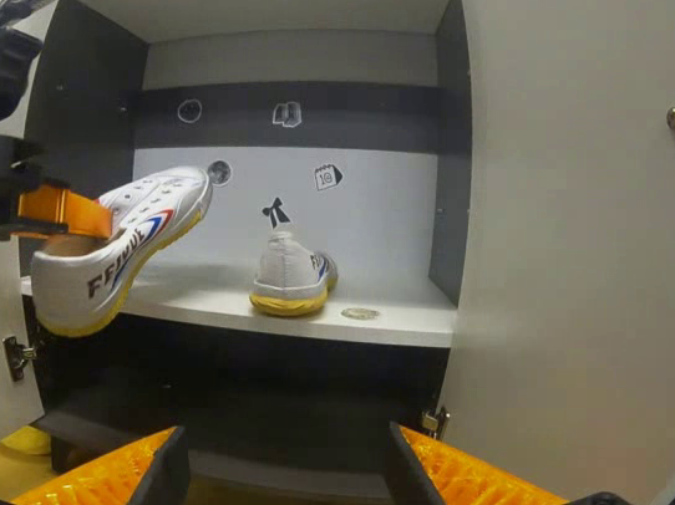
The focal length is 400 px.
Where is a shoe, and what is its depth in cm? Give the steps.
Position in the image: (295, 281)
Endpoints: (259, 264), (328, 293)
Apparent size = √((328 - 259)² + (293 - 264)²) = 75 px
Real size ≈ 6.7 cm
Depth = focal length × real size / apparent size = 400 × 6.7 / 75 = 35.7 cm
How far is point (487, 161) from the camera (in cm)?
26.0
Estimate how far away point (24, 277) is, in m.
0.398
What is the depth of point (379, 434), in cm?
43.3
